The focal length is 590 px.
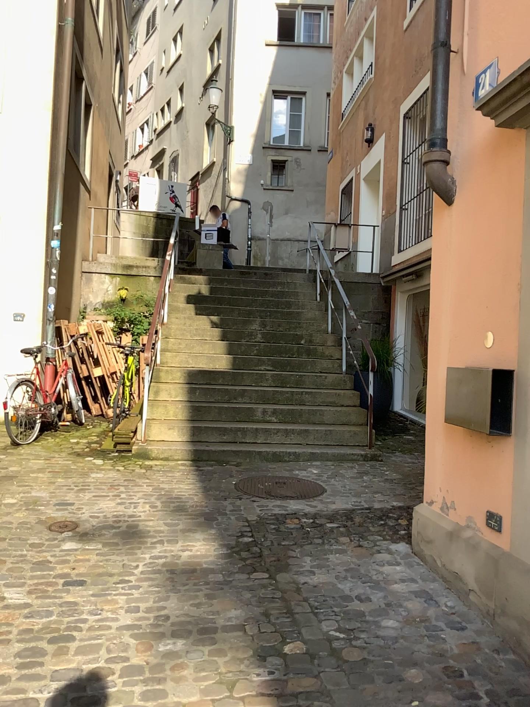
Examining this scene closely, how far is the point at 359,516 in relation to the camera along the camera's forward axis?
3.88m

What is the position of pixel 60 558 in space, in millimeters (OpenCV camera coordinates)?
(-1088, 1093, 3105)

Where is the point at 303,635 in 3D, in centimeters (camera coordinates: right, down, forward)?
(16, 117, 243)

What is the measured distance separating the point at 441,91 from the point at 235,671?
120 inches

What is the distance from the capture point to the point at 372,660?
2270 mm

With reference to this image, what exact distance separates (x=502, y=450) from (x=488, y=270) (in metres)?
0.84

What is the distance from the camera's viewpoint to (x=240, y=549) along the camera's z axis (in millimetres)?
3303

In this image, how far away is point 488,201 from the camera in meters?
2.78

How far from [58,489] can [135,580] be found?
1.70m

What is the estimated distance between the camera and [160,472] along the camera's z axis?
189 inches

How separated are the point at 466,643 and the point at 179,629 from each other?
118 centimetres

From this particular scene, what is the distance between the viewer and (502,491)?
8.44 feet

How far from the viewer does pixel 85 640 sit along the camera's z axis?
2.34m

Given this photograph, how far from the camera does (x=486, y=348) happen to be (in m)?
2.78

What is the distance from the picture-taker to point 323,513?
3941 mm

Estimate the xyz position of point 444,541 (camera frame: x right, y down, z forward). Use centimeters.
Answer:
(91, 96, 297)

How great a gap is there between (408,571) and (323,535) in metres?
0.62
